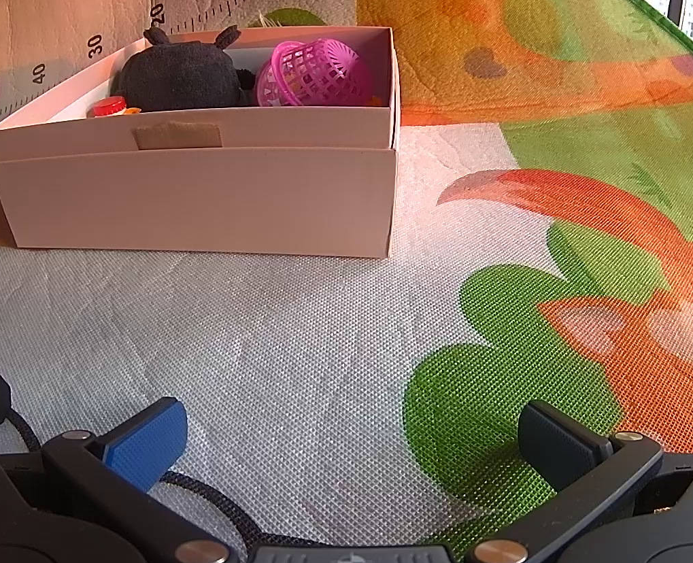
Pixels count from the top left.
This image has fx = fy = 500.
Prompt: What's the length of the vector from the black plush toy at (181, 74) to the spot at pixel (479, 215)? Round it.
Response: Approximately 19 centimetres

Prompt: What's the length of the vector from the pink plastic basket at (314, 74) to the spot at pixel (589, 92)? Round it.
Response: Approximately 22 centimetres

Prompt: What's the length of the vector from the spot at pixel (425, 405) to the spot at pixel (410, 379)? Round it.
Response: Approximately 1 centimetre

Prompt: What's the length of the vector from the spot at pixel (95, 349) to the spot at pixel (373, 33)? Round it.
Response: Approximately 26 centimetres

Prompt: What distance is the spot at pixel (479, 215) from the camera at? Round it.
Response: Approximately 25 centimetres

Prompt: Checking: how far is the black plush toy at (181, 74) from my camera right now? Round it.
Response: Approximately 28 centimetres

